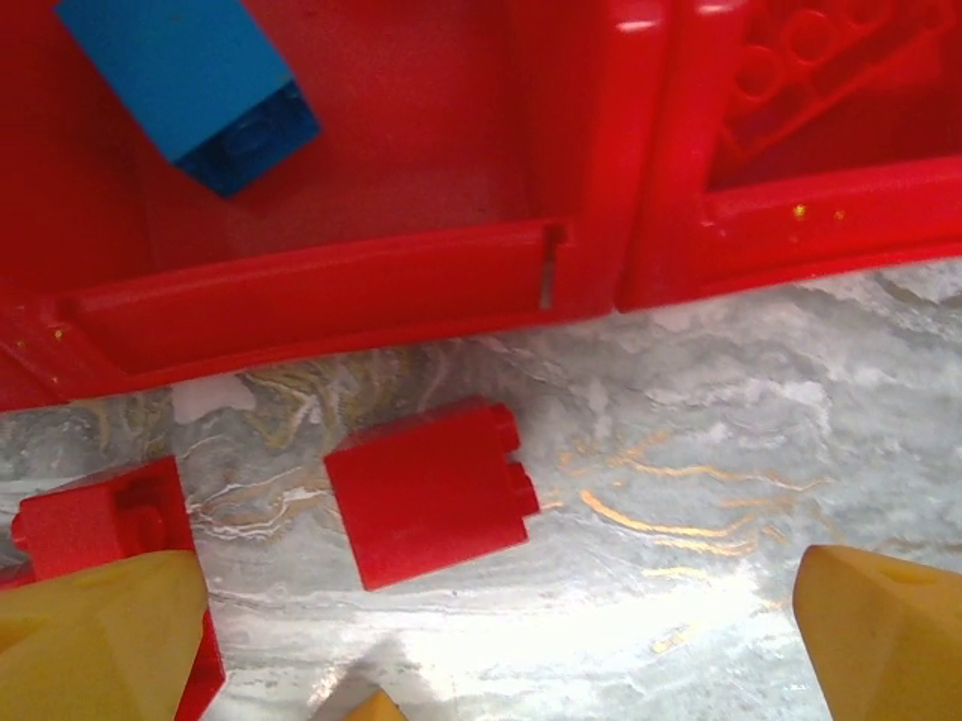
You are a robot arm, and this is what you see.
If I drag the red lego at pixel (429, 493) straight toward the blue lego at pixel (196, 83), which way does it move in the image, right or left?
left

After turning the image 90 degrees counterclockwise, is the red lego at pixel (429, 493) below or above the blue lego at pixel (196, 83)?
above

